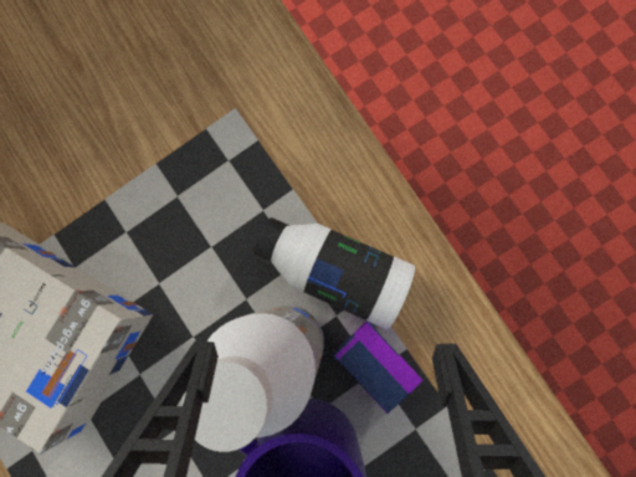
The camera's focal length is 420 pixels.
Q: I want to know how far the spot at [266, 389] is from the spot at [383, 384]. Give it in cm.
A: 15.5cm
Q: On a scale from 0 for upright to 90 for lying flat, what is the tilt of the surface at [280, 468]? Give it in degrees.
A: 90 deg
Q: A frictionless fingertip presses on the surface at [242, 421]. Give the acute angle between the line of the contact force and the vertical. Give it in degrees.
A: 0 deg
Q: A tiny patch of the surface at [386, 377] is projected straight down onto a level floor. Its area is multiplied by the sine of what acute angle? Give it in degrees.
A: 90 deg
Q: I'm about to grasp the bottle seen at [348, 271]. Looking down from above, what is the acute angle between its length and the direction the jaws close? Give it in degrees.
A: 23 deg
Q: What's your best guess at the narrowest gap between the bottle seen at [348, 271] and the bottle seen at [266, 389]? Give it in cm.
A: 1.2cm
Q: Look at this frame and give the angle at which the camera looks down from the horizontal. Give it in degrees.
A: 83 deg
